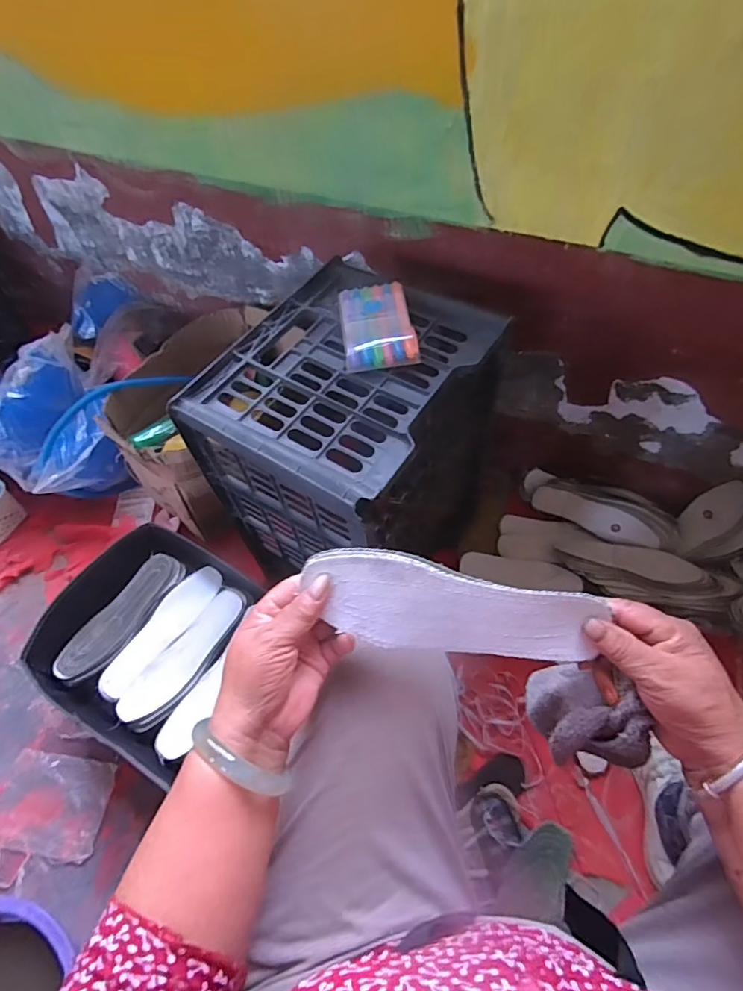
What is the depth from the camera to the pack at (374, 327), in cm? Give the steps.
Edges: (372, 286), (385, 369)
Real span across the view ≈ 10.4 cm
Span in the image = sqrt((385 - 372)^2 + (369 - 286)^2) = 84 px
Focal length ≈ 500 px
Distance from the camera = focal length * real span / span in the image = 500 * 10.4 / 84 = 61.9 cm
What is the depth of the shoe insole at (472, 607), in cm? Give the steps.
Edges: (302, 586), (590, 644)
Real span across the view ≈ 21.1 cm
Span in the image = sqrt((590 - 302)^2 + (644 - 586)^2) = 294 px
Distance from the camera = focal length * real span / span in the image = 500 * 21.1 / 294 = 35.9 cm
